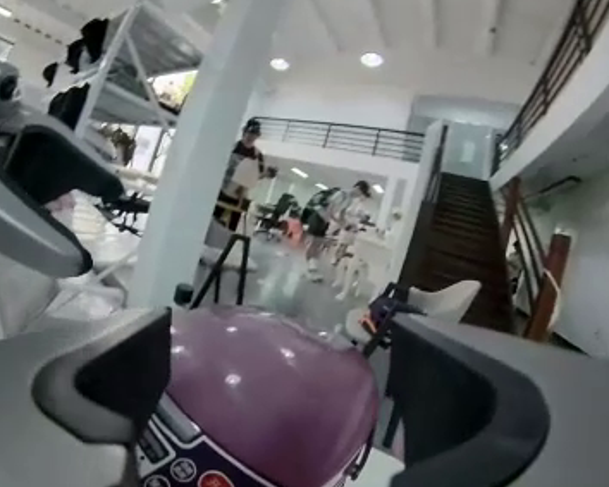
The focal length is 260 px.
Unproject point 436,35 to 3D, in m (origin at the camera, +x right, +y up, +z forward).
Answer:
(2.921, 4.209, 4.056)

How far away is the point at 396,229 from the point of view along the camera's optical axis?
288.6 centimetres

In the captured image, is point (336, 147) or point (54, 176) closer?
point (54, 176)

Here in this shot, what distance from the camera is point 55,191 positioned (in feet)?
0.539

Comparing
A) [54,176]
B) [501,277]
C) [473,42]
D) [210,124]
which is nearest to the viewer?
[54,176]

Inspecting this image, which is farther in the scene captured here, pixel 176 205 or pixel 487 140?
pixel 487 140

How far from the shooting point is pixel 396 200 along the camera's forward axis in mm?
5443

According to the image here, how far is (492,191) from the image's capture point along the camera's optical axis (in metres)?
4.346

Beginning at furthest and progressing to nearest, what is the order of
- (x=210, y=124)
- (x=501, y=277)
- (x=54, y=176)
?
(x=501, y=277) → (x=210, y=124) → (x=54, y=176)

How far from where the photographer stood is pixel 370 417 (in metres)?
0.275

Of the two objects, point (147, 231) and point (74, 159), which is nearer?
point (74, 159)

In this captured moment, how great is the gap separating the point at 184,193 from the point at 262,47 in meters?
0.906

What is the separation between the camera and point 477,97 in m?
4.495

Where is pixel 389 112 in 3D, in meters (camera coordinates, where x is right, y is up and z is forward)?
(2.058, 2.980, 5.419)

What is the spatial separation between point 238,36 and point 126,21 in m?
0.542

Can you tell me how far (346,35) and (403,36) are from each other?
129.2 centimetres

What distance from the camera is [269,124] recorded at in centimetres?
693.3

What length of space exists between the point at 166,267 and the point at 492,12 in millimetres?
6015

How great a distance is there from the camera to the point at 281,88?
663.1 centimetres

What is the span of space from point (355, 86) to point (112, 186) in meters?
6.884

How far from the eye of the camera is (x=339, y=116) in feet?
19.611

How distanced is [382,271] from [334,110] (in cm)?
475.0

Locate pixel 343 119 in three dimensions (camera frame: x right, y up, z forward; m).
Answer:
(1.016, 3.055, 5.940)
